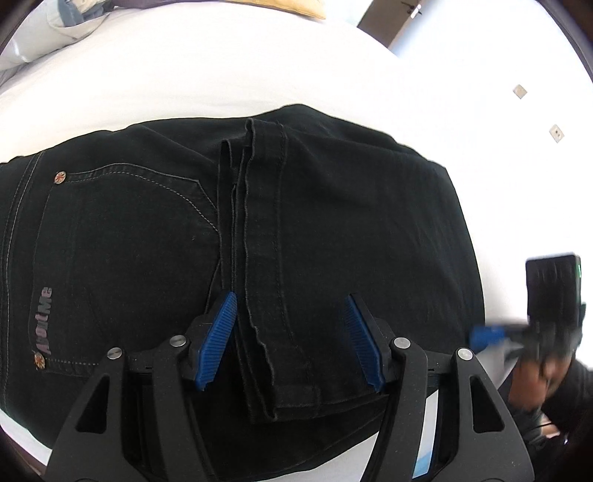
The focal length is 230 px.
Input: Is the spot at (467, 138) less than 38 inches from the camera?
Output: Yes
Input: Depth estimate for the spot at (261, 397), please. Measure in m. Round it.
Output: 0.09 meters
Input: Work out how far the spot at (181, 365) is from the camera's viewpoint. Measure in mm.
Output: 62 millimeters
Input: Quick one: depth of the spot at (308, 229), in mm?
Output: 136 millimeters
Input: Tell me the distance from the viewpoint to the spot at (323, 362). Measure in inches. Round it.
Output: 4 inches
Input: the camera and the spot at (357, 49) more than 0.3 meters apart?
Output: Yes
